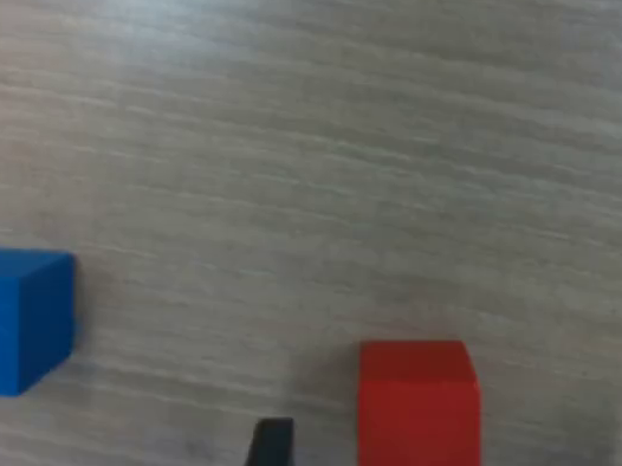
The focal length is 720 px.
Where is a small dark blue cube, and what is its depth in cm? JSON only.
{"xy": [15, 317], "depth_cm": 14.8}
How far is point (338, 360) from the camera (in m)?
0.174
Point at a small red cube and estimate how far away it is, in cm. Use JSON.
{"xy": [418, 401], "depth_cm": 14.7}
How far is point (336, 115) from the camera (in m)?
0.168
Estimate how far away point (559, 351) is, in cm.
17.2
